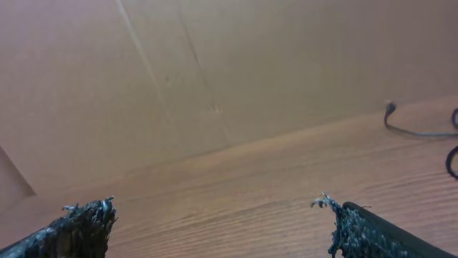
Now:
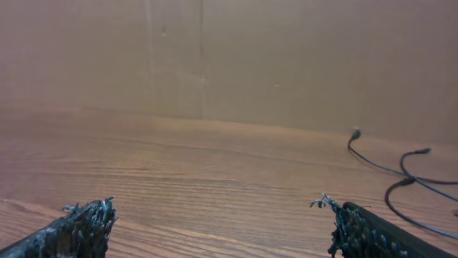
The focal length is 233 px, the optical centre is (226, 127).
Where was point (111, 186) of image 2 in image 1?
[164, 243]
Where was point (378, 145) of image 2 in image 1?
[419, 110]
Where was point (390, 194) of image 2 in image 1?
[452, 163]
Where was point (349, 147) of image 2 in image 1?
[387, 125]
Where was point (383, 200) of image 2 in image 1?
[446, 172]
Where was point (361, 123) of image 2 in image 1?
[390, 95]
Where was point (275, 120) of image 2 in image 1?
[299, 124]
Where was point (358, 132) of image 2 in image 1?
[391, 105]
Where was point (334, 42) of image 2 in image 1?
[328, 29]
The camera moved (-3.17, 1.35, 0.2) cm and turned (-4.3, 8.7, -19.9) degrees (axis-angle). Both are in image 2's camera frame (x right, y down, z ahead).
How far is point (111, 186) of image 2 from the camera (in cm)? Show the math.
In image 1: (164, 243)
Lens distortion: small
With the camera's turn undone = (164, 243) rotated by (4.3, -8.7, 19.9) degrees = (92, 194)
Shift in x = 92 - 111 = -19 px
Pixels from centre = 92 - 226 = -134 px
Depth = (focal length * move right - pixels from centre * move ahead) / shift = (233 * (-3.17) - (-134) * 0.2) / (-19) = (-738.61 - (-26.8)) / (-19) = -711.81 / (-19) = 37.5 cm
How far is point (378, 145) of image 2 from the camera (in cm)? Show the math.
In image 1: (419, 110)
Lens distortion: small
With the camera's turn undone = (419, 110) rotated by (4.3, -8.7, 19.9) degrees = (364, 150)
Shift in x = 364 - 378 = -14 px
Pixels from centre = 364 - 226 = 138 px
Depth = (focal length * move right - pixels from centre * move ahead) / shift = (233 * (-3.17) - 138 * 0.2) / (-14) = (-738.61 - 27.6) / (-14) = -766.21 / (-14) = 54.7 cm
